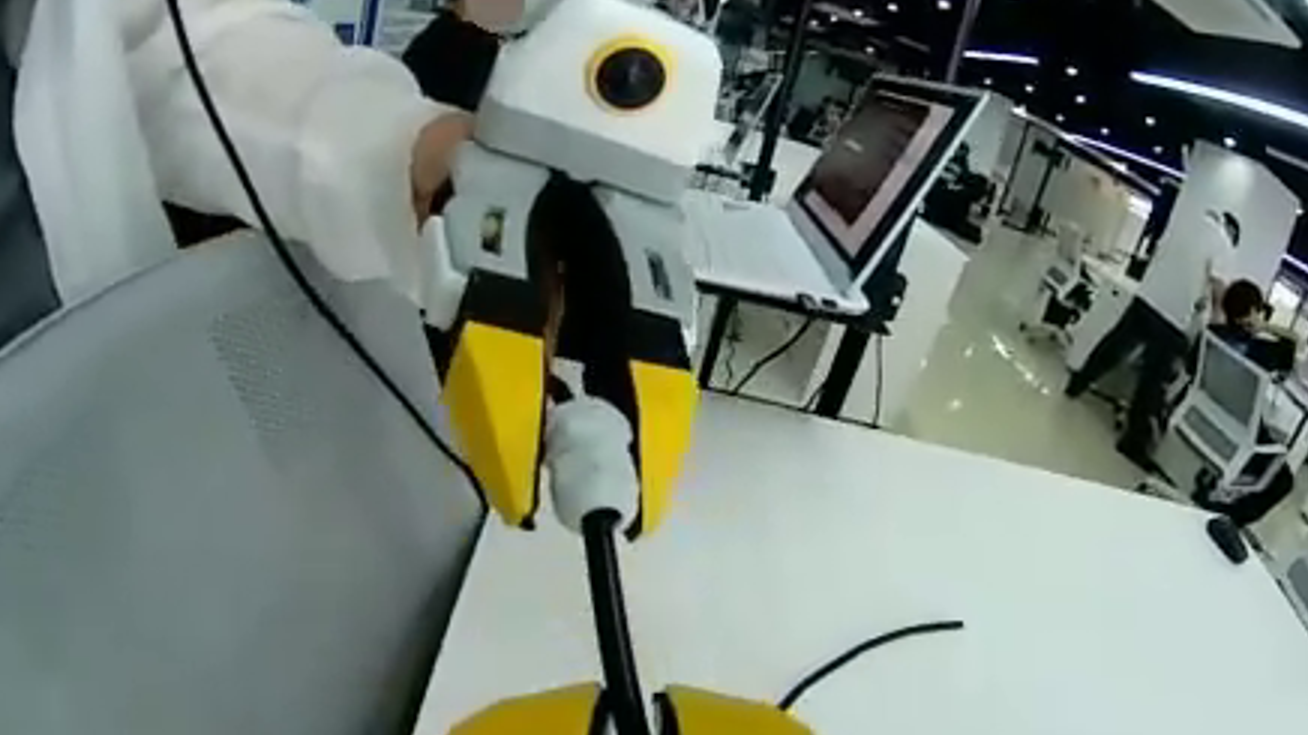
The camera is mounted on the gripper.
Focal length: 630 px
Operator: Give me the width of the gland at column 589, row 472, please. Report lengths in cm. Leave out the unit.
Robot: 1.9
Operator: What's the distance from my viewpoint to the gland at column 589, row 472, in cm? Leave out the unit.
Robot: 13.3
